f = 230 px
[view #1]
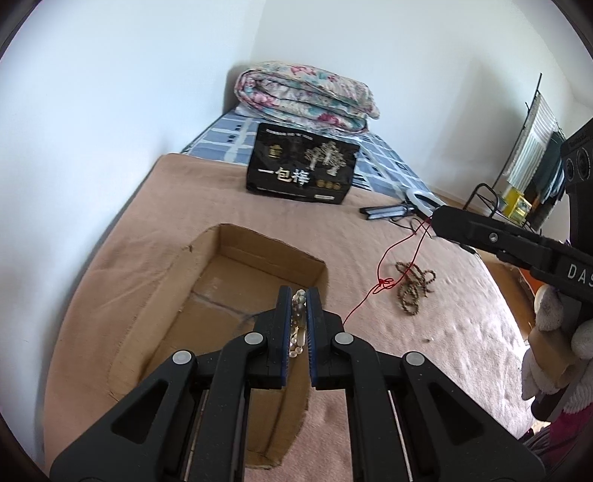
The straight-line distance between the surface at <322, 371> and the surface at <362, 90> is one hundred twenty-one centimetres.
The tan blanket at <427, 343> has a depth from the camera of thirty-one centimetres.
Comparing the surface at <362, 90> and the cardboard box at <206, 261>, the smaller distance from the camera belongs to the cardboard box at <206, 261>.
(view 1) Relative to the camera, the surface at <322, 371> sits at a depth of seven centimetres.
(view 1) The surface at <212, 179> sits forty-nine centimetres from the camera.
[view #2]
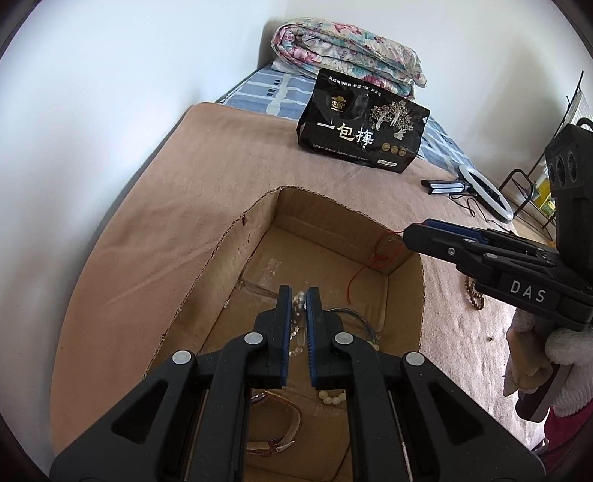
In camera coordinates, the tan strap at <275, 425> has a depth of fourteen centimetres.
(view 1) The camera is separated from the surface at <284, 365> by seven centimetres.
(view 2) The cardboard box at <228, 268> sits nineteen centimetres from the camera.
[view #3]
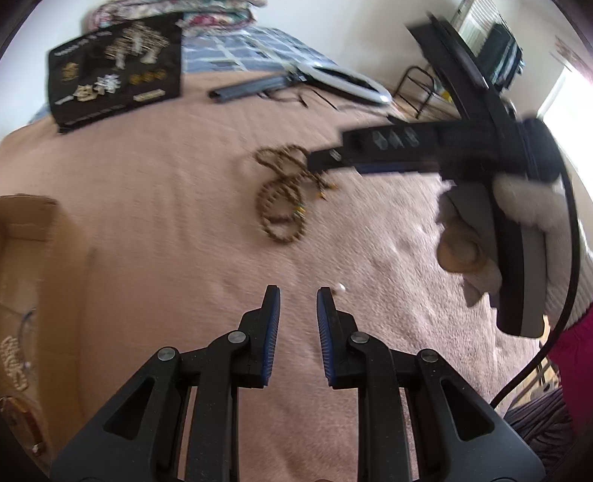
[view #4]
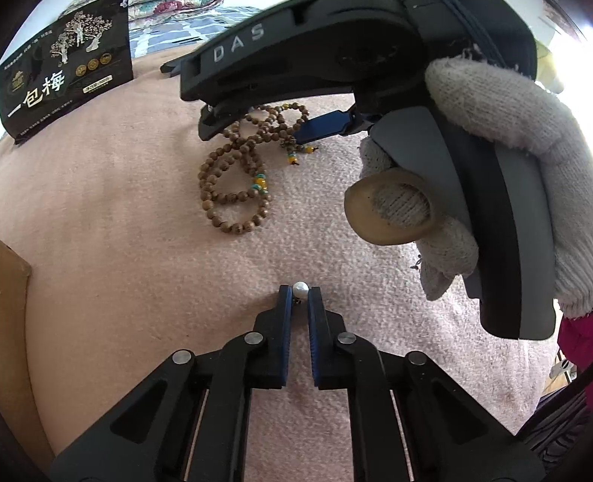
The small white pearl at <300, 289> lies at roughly twelve centimetres from the camera.
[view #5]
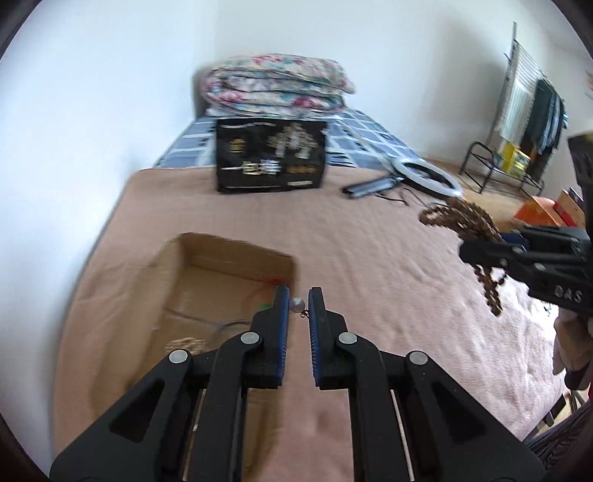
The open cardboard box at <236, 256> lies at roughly twenty-nine centimetres from the camera.
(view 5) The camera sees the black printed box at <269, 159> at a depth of forty-four centimetres.
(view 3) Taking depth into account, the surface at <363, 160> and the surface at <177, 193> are seventeen centimetres apart.
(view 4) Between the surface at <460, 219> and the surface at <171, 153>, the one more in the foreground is the surface at <460, 219>.
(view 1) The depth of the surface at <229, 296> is twenty-nine centimetres.
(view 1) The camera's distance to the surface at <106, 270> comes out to twenty-five centimetres.
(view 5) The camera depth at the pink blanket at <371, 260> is thirty-seven centimetres.
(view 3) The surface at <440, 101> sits one hundred seventy-seven centimetres from the camera.
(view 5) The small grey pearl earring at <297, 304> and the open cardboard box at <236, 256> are eighteen centimetres apart.
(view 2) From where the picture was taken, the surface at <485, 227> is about forty-three centimetres away.
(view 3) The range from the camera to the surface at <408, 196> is twenty-nine centimetres.
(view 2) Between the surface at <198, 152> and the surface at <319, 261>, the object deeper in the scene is the surface at <198, 152>.
